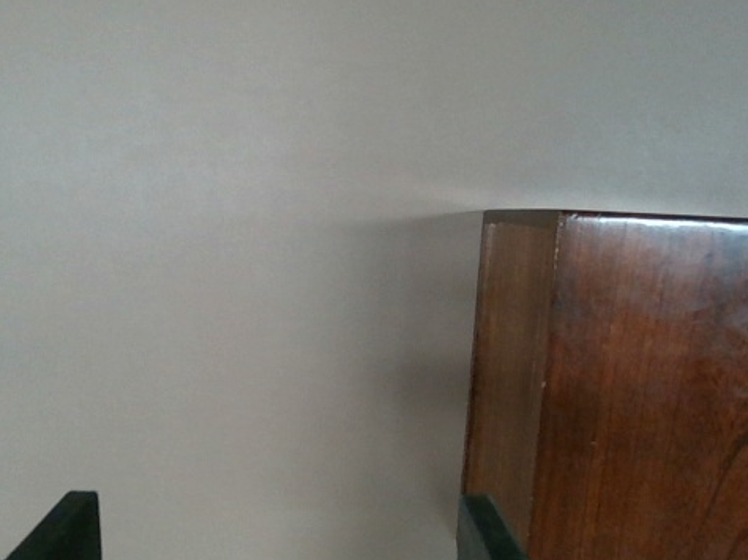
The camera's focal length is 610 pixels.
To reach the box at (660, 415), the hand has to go right.
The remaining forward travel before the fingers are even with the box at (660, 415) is 0.233 metres.
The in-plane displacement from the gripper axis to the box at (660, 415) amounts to 0.236 metres right and 0.037 metres down.
